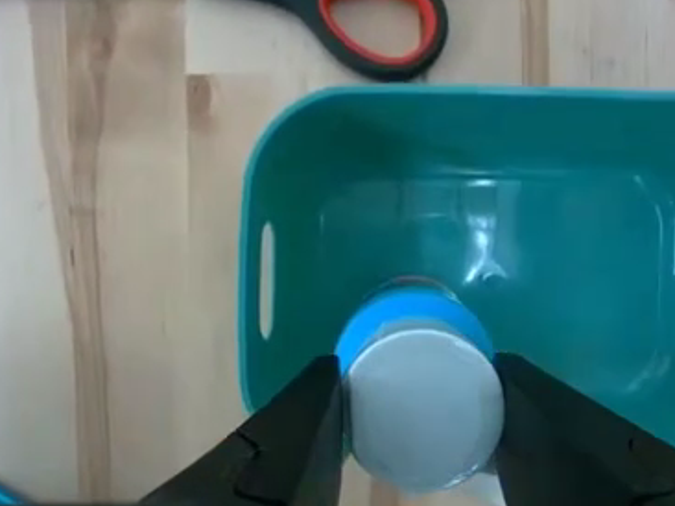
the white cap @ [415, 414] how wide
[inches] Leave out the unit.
0.9
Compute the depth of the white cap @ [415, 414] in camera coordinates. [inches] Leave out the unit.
3.7
